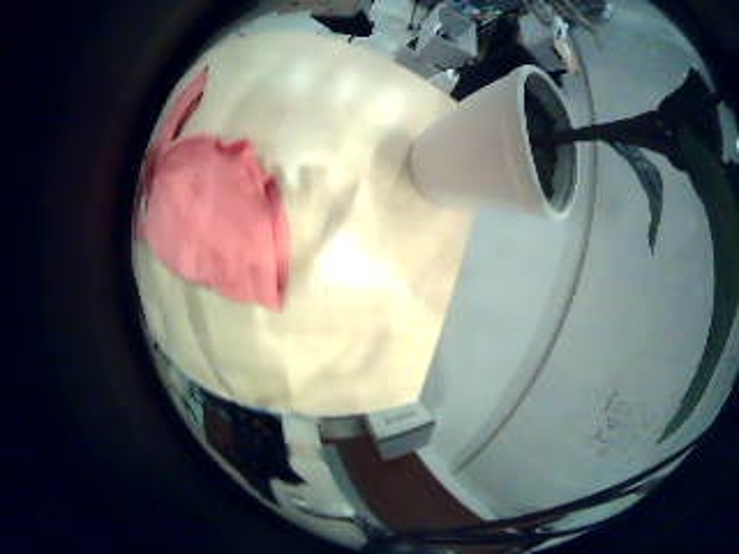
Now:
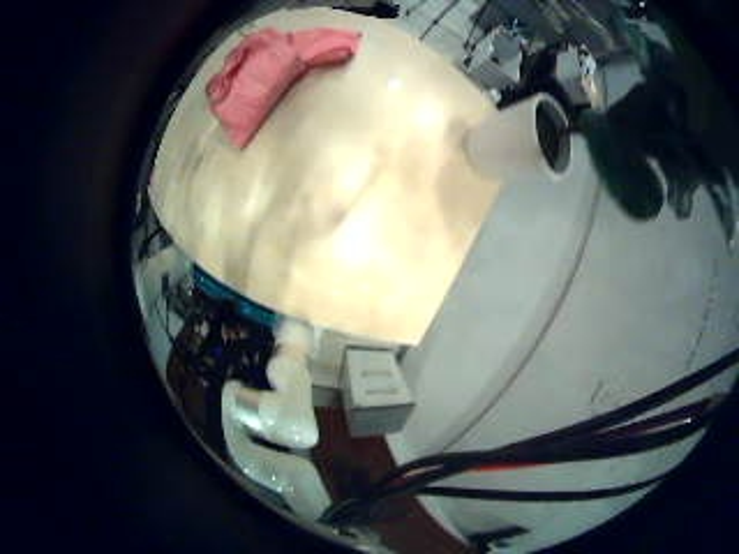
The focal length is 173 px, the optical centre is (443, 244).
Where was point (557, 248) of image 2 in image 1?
[556, 251]
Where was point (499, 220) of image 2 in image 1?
[484, 222]
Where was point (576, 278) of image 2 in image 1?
[581, 285]
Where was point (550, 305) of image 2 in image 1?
[556, 318]
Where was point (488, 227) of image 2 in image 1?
[472, 231]
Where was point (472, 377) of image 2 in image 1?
[485, 392]
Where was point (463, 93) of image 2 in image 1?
[394, 87]
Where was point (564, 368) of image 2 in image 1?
[577, 379]
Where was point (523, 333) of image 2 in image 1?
[529, 348]
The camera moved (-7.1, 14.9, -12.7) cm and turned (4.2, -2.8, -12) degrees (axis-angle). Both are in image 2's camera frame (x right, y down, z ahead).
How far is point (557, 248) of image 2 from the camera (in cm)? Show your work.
Match in image 1: (556, 251)
Lens distortion: too large to triangulate
Depth by eye ≈ 70.9 cm
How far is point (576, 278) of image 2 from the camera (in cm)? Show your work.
Match in image 1: (581, 285)
Lens distortion: too large to triangulate
Depth by eye ≈ 59.9 cm
